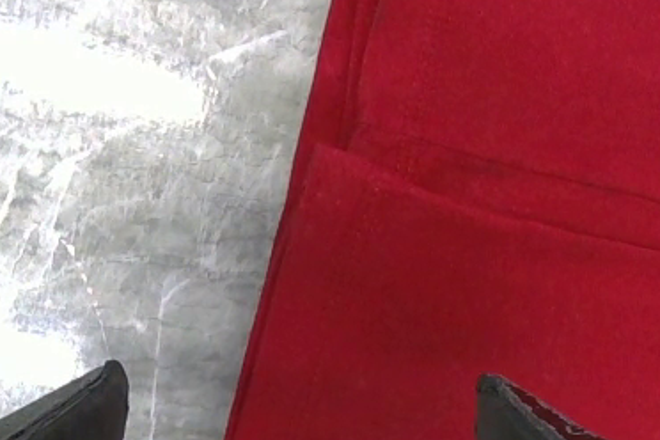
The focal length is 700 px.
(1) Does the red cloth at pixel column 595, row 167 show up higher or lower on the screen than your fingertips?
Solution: higher
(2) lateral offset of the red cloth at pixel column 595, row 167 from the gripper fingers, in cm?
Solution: 9.7 cm right
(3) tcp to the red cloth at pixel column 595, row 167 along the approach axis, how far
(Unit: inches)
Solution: approx. 4.2 in
